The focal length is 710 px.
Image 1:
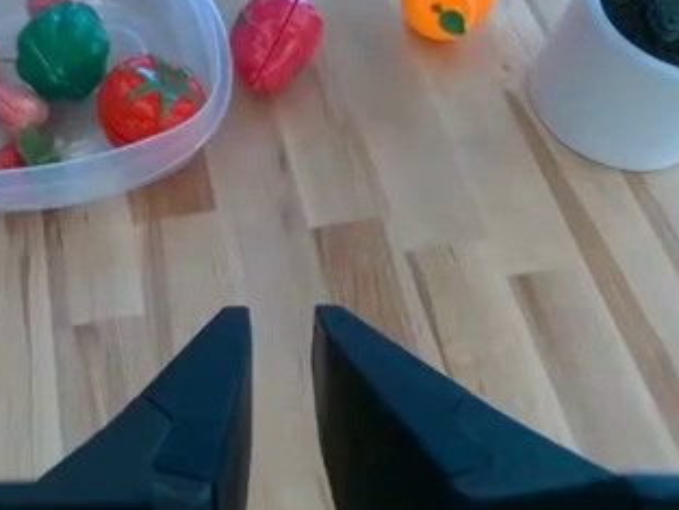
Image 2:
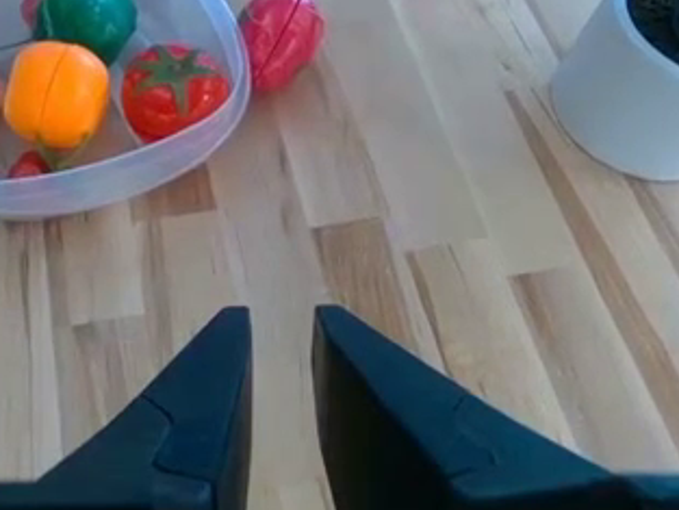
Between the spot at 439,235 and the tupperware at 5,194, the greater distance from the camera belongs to the spot at 439,235.
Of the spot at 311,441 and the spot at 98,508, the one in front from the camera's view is the spot at 98,508.
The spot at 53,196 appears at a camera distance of 30.9 cm.
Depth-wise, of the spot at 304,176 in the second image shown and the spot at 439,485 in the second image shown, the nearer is the spot at 439,485 in the second image shown.
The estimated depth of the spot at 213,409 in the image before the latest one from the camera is 7.2 cm.
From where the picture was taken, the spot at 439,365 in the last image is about 35.0 cm away.
